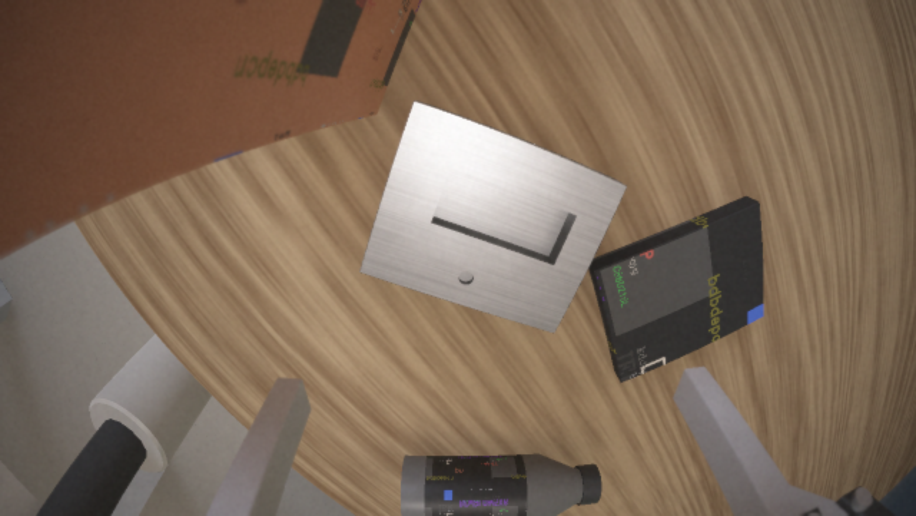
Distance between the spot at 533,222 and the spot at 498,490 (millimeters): 166 millimetres
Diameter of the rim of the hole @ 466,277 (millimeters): 7 millimetres
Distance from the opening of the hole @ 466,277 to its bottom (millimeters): 4 millimetres
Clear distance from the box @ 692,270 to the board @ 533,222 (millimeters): 4 millimetres
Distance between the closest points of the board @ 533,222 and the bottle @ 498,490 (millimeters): 99 millimetres
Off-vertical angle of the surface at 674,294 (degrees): 90°
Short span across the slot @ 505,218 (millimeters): 27 millimetres
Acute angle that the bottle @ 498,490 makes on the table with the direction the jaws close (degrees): 1°
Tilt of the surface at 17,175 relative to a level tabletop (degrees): 90°
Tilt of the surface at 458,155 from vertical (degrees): 90°
